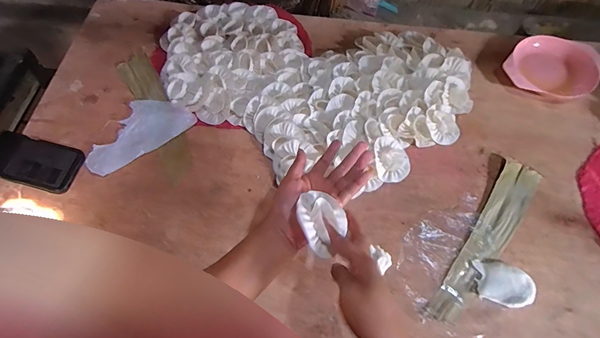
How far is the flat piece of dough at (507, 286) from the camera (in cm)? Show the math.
Opposite edges: (472, 265), (536, 288)
Real size: about 9.9 cm
Apparent size = sqrt((536 - 472)^2 + (288 - 265)^2) = 68 px
Focal length: about 350 px
Depth = focal length * real size / apparent size = 350 * 9.9 / 68 = 51.0 cm
